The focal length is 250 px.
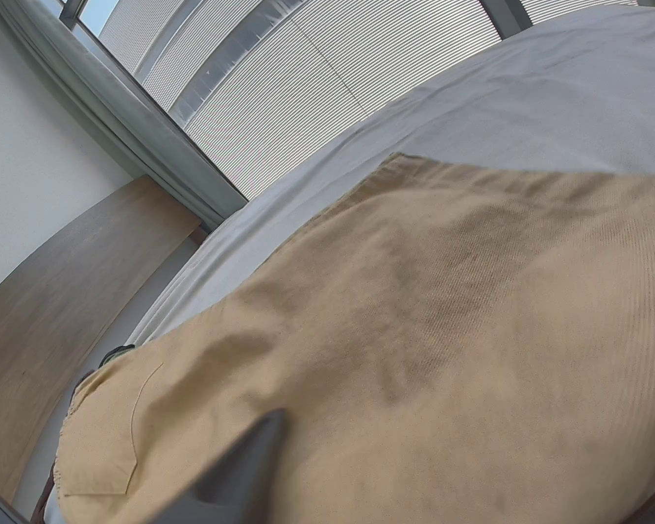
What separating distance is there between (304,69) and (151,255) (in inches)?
38.27

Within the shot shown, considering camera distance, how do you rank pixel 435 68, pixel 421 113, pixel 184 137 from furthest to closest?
pixel 184 137 > pixel 435 68 > pixel 421 113

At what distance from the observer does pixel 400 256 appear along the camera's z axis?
0.107 metres

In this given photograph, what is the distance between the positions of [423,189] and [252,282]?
15.0cm

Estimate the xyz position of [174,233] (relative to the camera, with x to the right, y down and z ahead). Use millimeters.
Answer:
(-710, -143, 1070)

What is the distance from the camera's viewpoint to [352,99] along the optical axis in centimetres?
91.7

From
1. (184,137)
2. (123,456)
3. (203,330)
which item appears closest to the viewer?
(123,456)

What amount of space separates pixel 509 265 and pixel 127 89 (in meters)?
1.451

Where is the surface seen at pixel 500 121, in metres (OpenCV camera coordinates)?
(0.137, -0.113, 0.165)

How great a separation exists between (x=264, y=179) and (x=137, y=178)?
636mm

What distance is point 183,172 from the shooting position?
1.038 m

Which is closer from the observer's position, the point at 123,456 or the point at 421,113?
the point at 123,456

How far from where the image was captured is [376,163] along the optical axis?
27.4 centimetres

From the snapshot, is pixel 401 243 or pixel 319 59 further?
pixel 319 59

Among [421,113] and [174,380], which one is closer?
[174,380]

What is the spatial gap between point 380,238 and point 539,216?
0.071 meters

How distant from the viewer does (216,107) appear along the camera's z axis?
991mm

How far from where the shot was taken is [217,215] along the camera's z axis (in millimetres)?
1179

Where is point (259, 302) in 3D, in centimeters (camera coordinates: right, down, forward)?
(-4.5, 2.6, 16.4)

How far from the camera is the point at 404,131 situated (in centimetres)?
31.4

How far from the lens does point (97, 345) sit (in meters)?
0.628

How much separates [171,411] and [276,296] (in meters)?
0.098

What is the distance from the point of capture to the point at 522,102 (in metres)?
0.164
